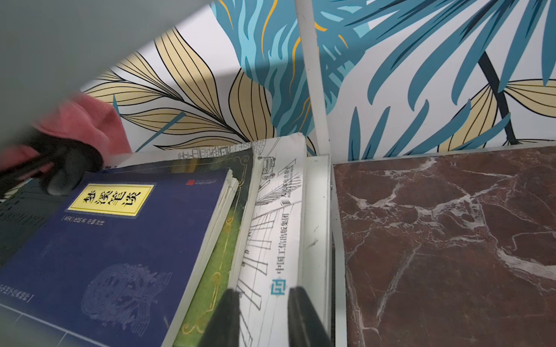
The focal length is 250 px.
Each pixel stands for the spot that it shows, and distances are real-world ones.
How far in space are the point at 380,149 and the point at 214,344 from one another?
496mm

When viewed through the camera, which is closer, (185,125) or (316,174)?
(316,174)

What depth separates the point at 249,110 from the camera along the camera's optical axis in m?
0.49

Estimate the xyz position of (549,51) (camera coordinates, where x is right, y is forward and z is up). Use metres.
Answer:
(0.385, 0.371, 0.163)

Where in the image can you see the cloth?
(85, 120)

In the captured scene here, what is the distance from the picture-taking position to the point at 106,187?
24.2 cm

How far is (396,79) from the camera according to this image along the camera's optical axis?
420mm

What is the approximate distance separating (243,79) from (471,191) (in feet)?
1.32

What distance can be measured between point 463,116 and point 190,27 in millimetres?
487

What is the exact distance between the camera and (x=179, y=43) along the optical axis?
0.42 metres

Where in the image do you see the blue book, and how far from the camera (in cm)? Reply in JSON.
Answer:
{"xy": [112, 257], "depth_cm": 18.2}

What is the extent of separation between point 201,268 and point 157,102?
0.44 m

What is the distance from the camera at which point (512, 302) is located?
29.6cm

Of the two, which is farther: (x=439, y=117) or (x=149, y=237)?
(x=439, y=117)

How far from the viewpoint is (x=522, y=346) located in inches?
10.67

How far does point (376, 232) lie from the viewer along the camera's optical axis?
388mm

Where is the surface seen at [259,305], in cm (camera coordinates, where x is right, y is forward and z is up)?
(-1.2, 15.4, -7.2)

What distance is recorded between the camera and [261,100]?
471mm

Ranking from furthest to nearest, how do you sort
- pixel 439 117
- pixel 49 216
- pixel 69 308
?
pixel 439 117, pixel 49 216, pixel 69 308
